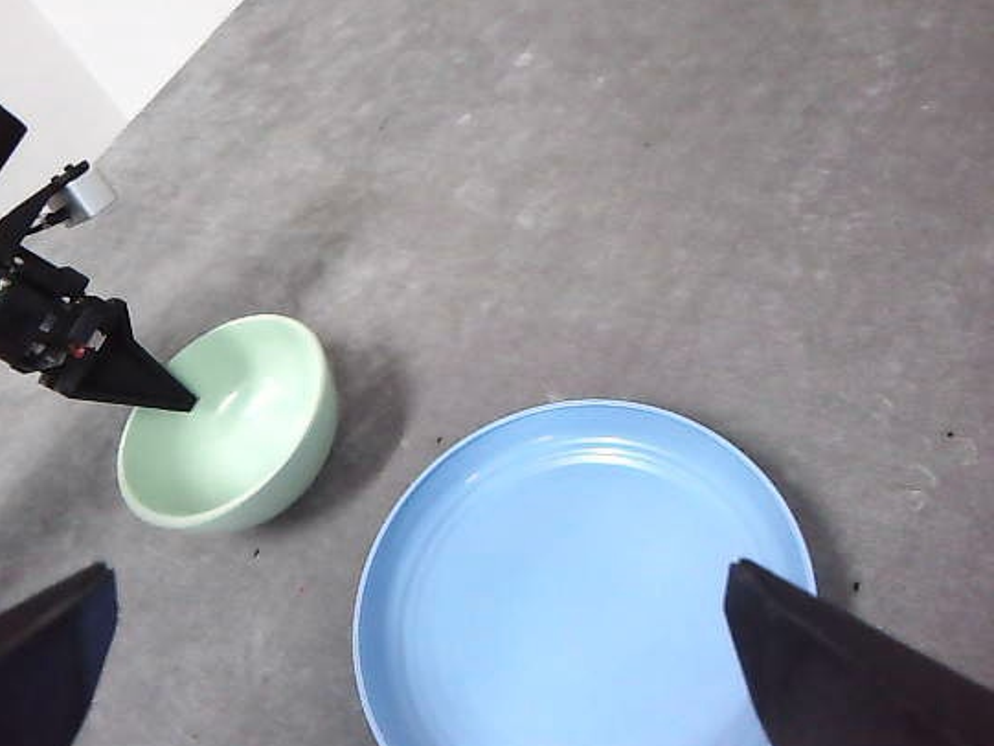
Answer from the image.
Should the camera pan left to bring the bowl located at 228,463 to the centre of the shot?
[1] no [2] yes

[2] yes

If you counted objects on each side of the photo's vertical midline, which side's count, right or left, would include the bowl located at 228,463?
[1] left [2] right

[1] left

